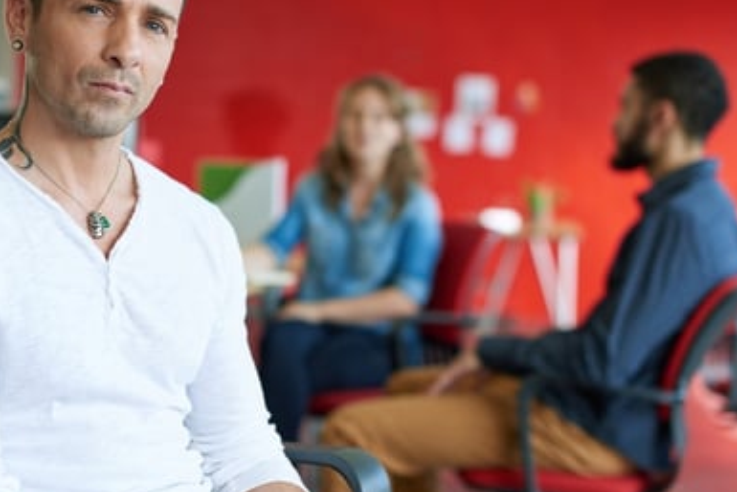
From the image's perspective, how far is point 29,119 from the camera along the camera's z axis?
5.63 ft

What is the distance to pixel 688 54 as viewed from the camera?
11.2 feet

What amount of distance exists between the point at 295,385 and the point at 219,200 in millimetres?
1257

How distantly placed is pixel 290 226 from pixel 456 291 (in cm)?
55

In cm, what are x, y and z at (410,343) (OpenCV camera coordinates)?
(12, 28, 414)

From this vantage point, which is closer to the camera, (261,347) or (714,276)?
(714,276)

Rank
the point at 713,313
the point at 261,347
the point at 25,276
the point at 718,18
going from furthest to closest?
the point at 718,18 > the point at 261,347 > the point at 713,313 > the point at 25,276

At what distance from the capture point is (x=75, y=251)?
65.6 inches

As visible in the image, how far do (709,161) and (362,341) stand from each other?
1216mm

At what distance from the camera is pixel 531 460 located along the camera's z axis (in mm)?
3040

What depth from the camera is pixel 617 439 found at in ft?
10.00

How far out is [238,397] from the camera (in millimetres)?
1866

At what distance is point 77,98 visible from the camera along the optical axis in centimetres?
166

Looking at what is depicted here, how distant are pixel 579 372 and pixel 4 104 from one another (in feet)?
11.0

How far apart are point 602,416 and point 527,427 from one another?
0.54 feet

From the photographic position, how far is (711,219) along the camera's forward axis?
10.3 ft

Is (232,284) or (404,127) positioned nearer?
(232,284)

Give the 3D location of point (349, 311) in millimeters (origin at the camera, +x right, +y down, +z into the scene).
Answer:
(-55, 185, 4091)

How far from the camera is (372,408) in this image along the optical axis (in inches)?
126

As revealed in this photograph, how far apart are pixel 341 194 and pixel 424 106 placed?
5901 millimetres

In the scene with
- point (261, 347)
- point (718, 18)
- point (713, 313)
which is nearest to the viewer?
point (713, 313)

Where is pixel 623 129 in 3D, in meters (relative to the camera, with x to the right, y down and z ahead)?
(0.61, -0.28, 3.47)

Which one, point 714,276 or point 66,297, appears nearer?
point 66,297
